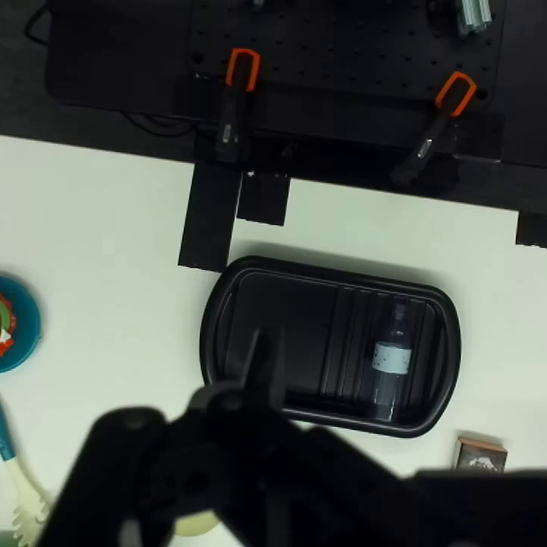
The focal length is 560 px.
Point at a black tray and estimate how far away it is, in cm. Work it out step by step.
Position in the image: (319, 302)
Opposite edges: (202, 325), (457, 369)
Size in the image = √((457 − 202)² + (369 − 325)²) = 259 px
True size ≈ 25.9 cm
Distance = focal length × true size / size in the image = 560 × 25.9 / 259 = 56.0 cm
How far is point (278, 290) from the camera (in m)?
0.576
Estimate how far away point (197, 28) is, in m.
0.569
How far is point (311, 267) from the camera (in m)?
0.565
